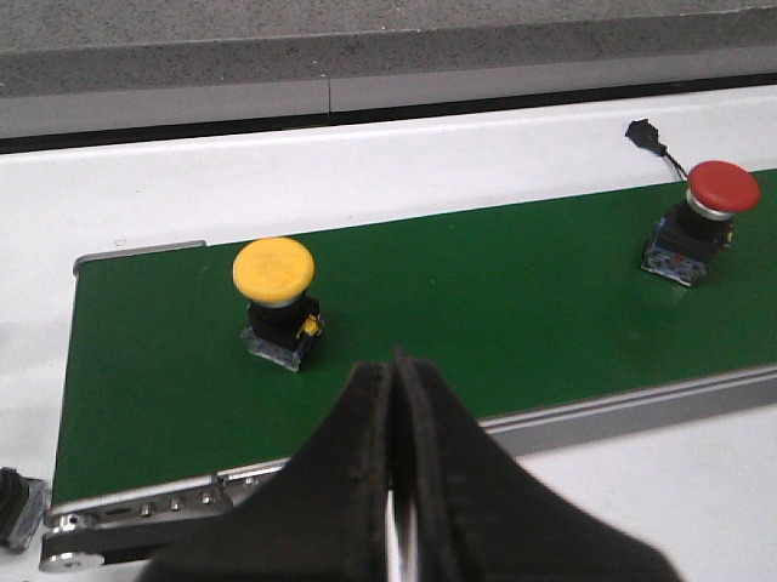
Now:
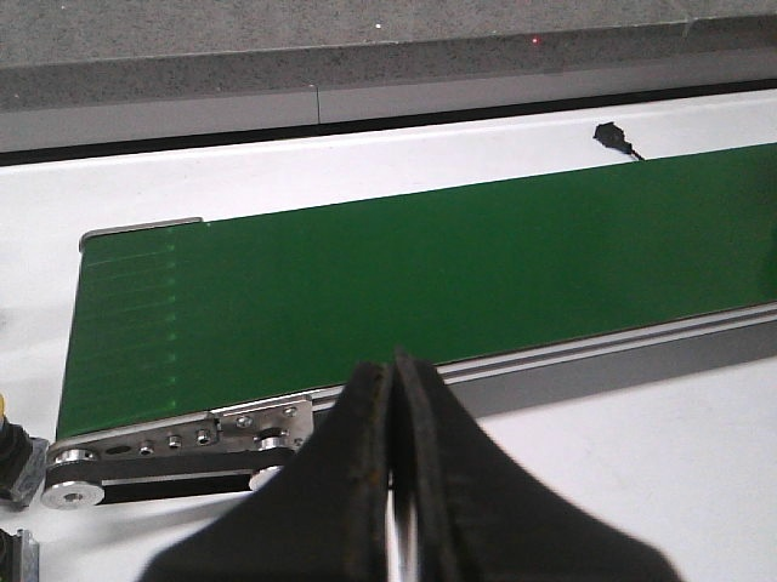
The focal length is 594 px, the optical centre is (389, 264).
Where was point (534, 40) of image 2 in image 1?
[569, 29]
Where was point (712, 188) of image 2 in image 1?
[756, 216]
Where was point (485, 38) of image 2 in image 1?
[515, 26]
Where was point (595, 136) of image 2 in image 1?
[627, 134]
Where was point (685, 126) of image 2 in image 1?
[724, 124]
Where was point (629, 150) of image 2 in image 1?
[663, 153]
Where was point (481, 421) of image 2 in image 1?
hidden
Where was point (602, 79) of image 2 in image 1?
[638, 69]
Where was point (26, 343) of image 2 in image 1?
[20, 365]
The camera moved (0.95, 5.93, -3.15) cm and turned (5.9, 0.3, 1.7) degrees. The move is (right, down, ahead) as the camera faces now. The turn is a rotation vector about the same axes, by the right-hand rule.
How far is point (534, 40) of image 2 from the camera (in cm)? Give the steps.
In image 1: (569, 29)
Lens distortion: small
With the camera's turn undone = (569, 29) rotated by (-5.9, -0.3, -1.7) degrees = (554, 93)
Parallax in y = 93 - 40 = 53 px
Pixels from centre = 93 - 264 = -171 px
Depth = (focal length × move down - pixels from centre × move ahead) / parallax = (594 × 5.93 - (-171) × (-3.15)) / 53 = (3522.42 - 538.65) / 53 = 2983.77 / 53 = 56.3 cm
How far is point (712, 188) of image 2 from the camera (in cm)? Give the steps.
In image 1: (756, 216)
Lens distortion: small
With the camera's turn undone = (756, 216) rotated by (-5.9, -0.3, -1.7) degrees = (750, 267)
Parallax in y = 267 - 188 = 79 px
Pixels from centre = 267 - 264 = 3 px
Depth = (focal length × move down - pixels from centre × move ahead) / parallax = (594 × 5.93 - 3 × (-3.15)) / 79 = (3522.42 - (-9.45)) / 79 = 3531.87 / 79 = 44.7 cm
